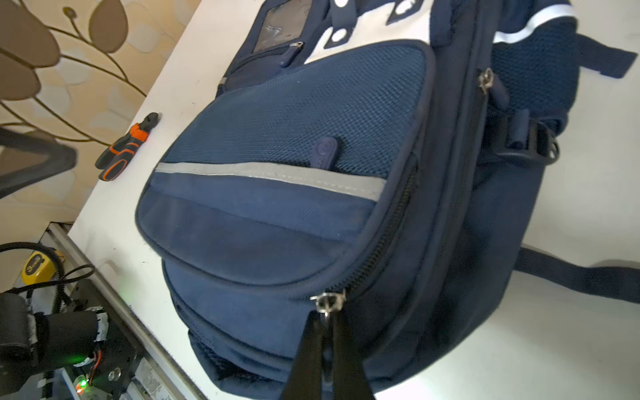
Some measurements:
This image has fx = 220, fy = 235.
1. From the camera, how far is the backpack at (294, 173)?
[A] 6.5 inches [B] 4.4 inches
B
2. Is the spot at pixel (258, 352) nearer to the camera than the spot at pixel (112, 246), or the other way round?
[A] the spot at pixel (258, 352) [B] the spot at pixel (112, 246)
A
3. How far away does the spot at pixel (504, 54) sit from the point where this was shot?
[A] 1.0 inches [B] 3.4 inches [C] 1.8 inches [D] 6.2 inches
D
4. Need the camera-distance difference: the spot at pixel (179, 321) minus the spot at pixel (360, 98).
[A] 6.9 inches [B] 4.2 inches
A
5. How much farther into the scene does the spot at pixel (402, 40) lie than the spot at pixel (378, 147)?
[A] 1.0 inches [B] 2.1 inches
A
